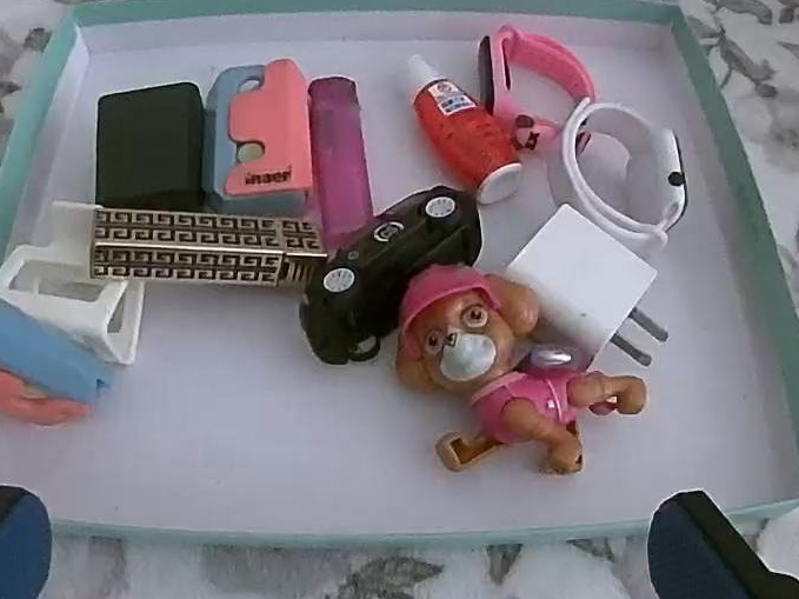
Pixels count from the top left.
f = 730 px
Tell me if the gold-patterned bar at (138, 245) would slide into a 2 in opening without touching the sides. Yes
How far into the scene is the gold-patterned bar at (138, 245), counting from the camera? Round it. 0.23 m
